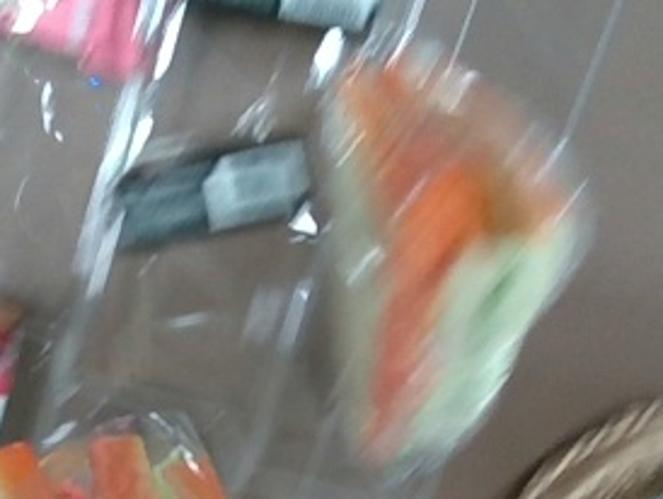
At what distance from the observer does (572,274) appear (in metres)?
0.547

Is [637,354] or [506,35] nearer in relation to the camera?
[506,35]

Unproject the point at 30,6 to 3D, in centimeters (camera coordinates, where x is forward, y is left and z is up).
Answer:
(40.2, 12.9, 10.4)

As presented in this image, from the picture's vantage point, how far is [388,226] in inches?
10.71

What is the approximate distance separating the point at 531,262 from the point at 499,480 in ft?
1.068

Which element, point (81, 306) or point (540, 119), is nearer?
point (81, 306)

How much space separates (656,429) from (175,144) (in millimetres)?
302

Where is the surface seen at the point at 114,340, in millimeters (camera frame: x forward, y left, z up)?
(499, 118, -49)

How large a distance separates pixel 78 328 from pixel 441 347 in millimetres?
256

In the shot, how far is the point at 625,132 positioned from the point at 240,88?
0.209 metres

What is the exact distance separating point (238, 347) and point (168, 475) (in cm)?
33.2

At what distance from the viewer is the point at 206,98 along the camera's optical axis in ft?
1.595

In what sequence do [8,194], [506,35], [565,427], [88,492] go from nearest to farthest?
[88,492]
[8,194]
[506,35]
[565,427]

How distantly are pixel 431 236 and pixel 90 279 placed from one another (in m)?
0.272

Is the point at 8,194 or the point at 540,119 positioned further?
the point at 540,119

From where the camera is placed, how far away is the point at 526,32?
1.695ft

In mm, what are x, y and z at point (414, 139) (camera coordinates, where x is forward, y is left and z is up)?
(300, -24, 33)

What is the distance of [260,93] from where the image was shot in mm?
491

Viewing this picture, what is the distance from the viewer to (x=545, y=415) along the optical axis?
55.9 centimetres

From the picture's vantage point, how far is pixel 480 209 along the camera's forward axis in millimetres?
273

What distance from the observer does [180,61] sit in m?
0.480

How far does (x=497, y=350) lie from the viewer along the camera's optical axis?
0.310m

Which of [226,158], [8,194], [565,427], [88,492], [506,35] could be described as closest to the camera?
[88,492]
